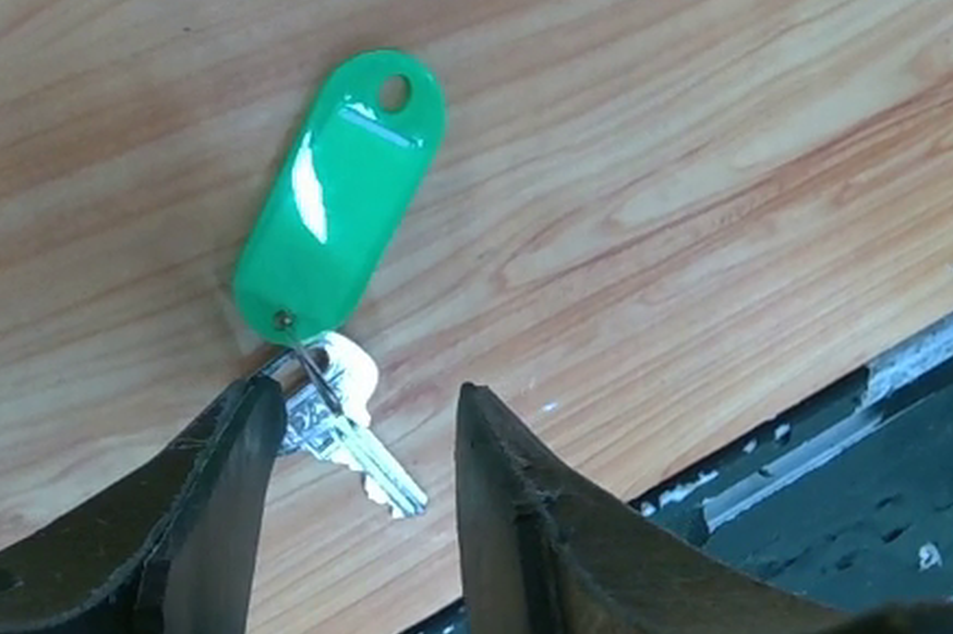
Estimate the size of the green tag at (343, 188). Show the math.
Actual size ≈ 4.9 cm
Endpoints: (269, 341), (409, 55)
Apparent size = √((409 − 269)² + (341 − 55)²) = 318 px
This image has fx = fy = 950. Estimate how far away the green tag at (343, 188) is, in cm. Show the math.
Distance from the camera = focal length × actual size ÷ apparent size = 950 × 4.9 ÷ 318 = 14.6 cm
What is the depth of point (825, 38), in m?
0.18
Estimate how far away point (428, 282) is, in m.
0.16
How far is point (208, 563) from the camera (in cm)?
8.6
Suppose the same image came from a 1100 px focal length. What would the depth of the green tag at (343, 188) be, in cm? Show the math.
Distance from the camera = focal length × actual size ÷ apparent size = 1100 × 4.9 ÷ 318 = 16.9 cm
